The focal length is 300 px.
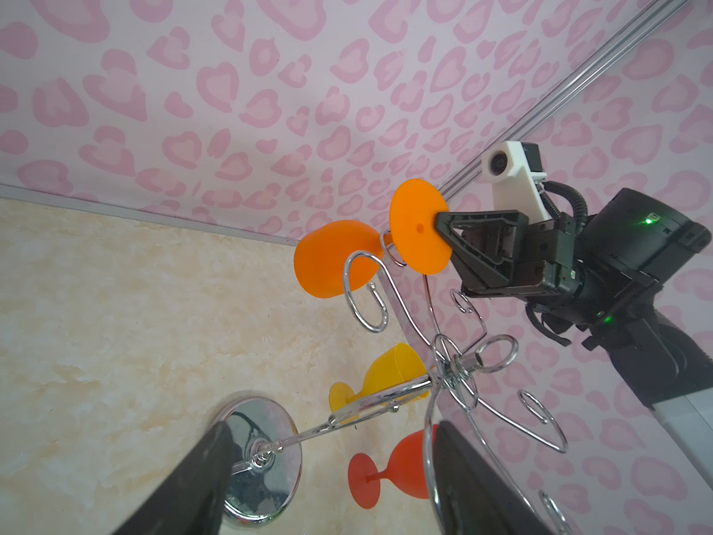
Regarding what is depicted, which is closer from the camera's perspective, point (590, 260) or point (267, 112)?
point (590, 260)

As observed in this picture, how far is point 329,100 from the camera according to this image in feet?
1.628

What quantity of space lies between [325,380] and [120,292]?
0.365 m

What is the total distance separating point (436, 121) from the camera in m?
0.646

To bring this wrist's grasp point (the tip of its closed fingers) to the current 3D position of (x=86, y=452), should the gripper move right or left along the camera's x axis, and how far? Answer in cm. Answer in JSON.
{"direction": "left", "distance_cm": 27.3}

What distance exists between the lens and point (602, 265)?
0.302m

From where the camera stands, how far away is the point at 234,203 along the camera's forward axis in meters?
0.578

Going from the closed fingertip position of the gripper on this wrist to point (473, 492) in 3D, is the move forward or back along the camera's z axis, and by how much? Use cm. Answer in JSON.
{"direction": "back", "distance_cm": 2.3}

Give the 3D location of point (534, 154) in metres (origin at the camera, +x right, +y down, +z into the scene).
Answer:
(0.174, -0.105, 0.313)

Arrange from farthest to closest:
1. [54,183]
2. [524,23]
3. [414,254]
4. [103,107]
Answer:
[524,23], [54,183], [103,107], [414,254]

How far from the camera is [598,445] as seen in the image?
2.172 feet

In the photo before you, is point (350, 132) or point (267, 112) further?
point (350, 132)

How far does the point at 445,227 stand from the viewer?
269mm

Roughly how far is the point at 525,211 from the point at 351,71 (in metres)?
0.338

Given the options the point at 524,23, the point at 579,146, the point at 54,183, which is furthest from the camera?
the point at 579,146

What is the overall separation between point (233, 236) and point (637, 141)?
0.838 meters

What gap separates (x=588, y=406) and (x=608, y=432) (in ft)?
0.164

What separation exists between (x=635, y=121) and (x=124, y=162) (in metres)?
0.948

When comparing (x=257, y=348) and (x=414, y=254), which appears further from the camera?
(x=257, y=348)

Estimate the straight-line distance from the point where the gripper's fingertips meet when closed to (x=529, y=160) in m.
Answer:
0.313

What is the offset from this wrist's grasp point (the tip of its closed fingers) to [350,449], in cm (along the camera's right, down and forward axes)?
(-0.4, 24.9, 43.4)

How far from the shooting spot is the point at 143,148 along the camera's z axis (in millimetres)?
414

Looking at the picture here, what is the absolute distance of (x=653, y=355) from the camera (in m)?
0.275

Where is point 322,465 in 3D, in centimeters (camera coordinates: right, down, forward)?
(-5.6, 29.6, 47.5)

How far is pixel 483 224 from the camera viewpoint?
285 millimetres

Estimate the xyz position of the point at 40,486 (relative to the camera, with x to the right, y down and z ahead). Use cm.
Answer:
(-29.6, 19.2, 25.4)

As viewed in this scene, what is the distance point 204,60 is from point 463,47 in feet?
1.394
